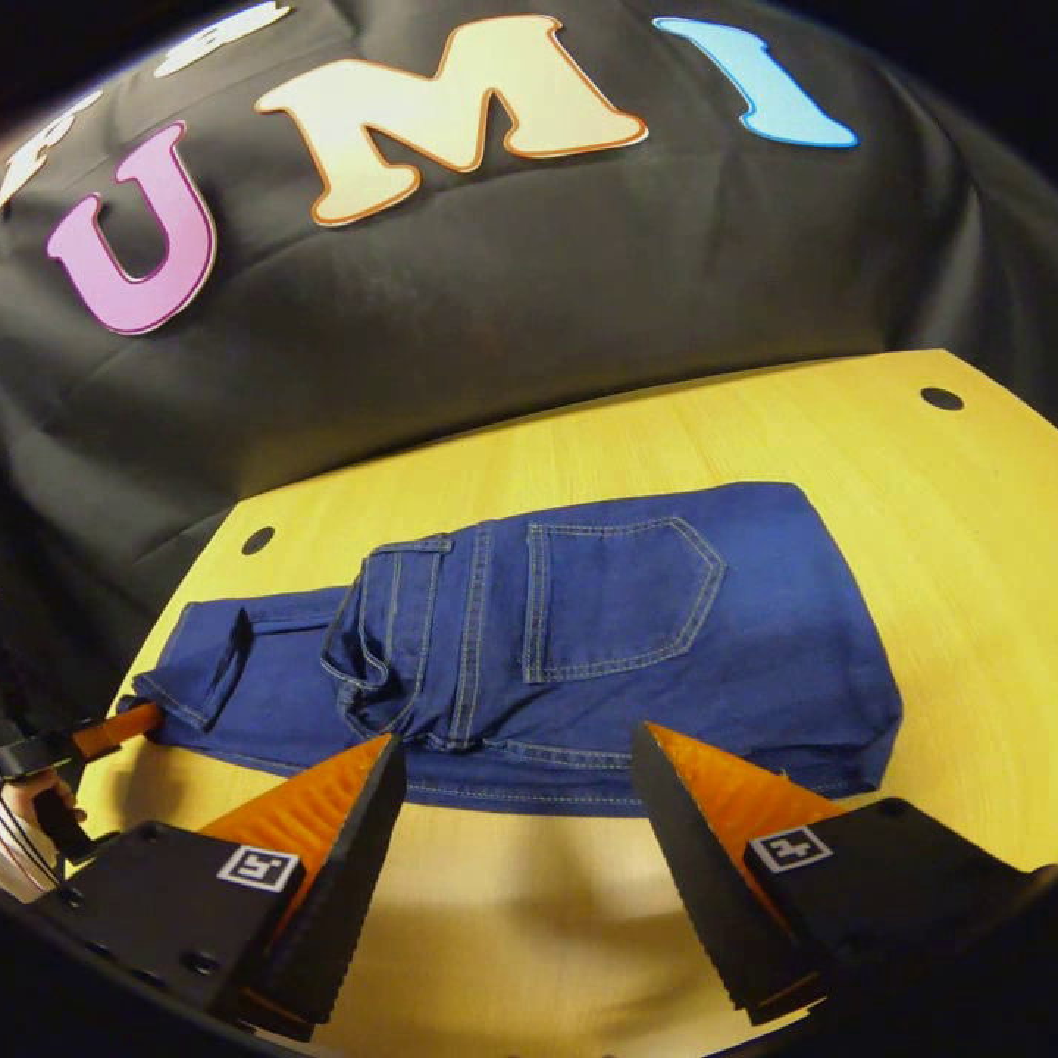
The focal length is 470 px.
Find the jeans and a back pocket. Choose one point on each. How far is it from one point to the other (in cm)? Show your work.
Jeans: pixel (550, 626), depth: about 28.7 cm
Back pocket: pixel (622, 578), depth: about 30.3 cm
Difference across the image: about 5.9 cm
Depth difference = 30.3 - 28.7 = 1.6 cm
Straight-line distance = sqrt(difference across the image^2 + depth difference^2) = sqrt(5.9^2 + 1.6^2) = 6.1 cm
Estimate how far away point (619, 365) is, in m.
0.515
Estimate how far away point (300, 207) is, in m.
0.360
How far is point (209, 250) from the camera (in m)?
0.375
